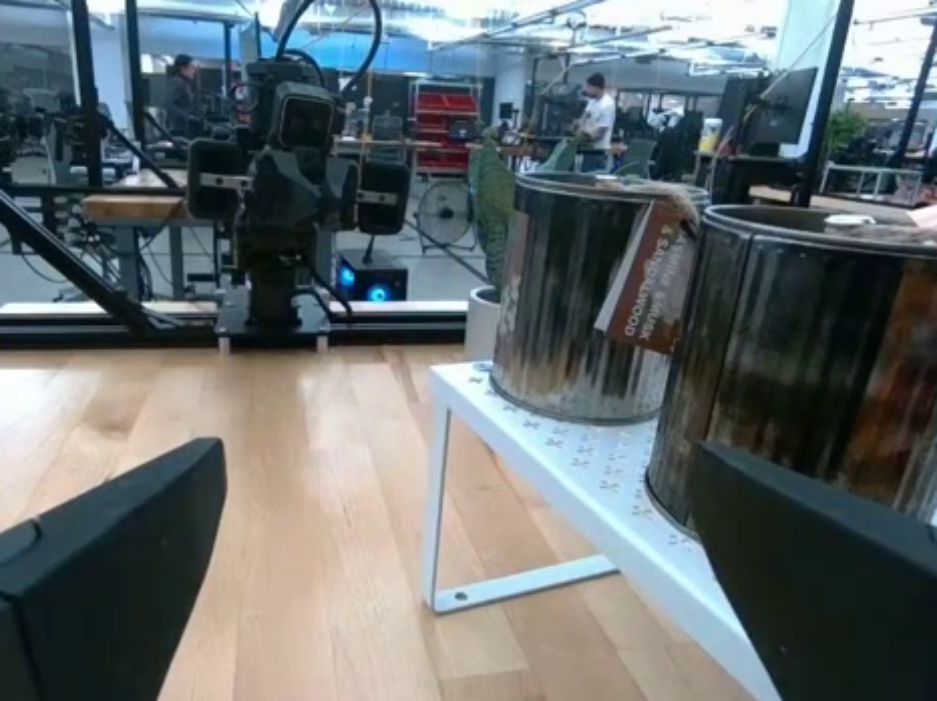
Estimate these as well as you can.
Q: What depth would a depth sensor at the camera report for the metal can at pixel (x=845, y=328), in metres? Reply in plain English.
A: About 0.153 metres from the camera.
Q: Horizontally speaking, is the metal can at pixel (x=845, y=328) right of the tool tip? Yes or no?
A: yes
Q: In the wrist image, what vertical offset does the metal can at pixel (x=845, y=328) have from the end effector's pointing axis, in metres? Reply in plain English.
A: Jog 0.008 metres up.
